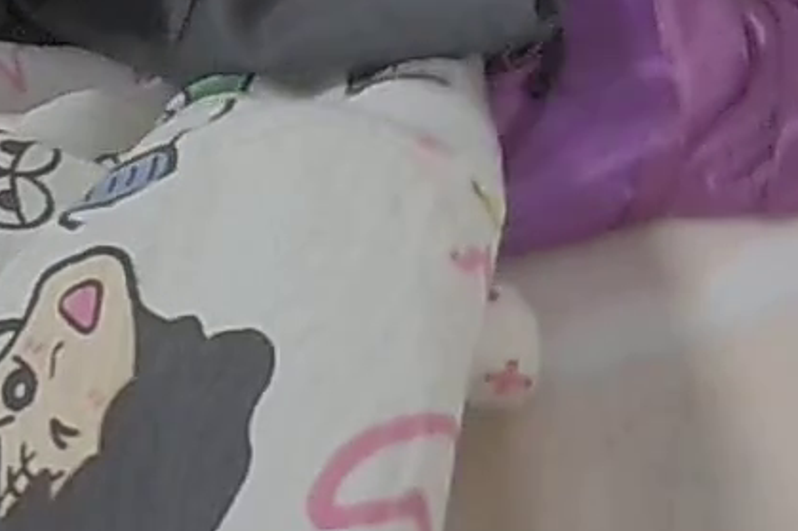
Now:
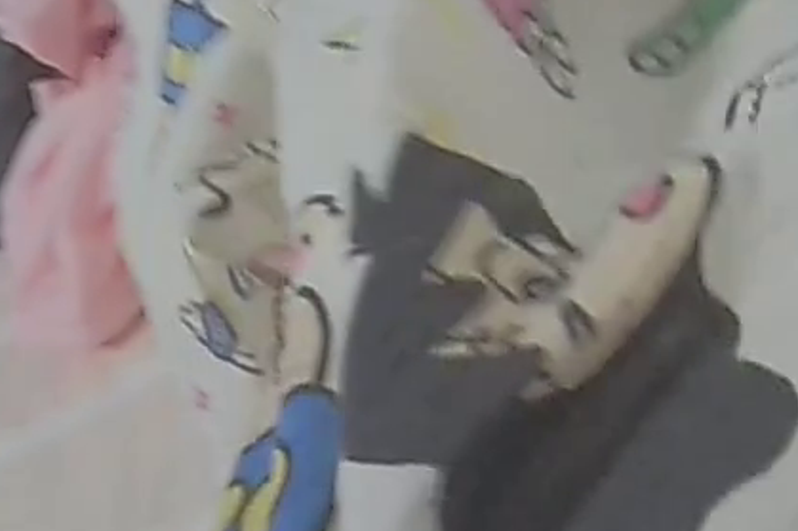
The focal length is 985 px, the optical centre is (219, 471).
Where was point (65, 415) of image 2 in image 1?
out of view
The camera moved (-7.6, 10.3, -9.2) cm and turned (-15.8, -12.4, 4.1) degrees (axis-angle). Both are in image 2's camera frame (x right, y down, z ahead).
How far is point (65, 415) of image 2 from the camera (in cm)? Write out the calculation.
Match in image 1: out of view, so can't triangulate
Estimated depth: about 41.8 cm
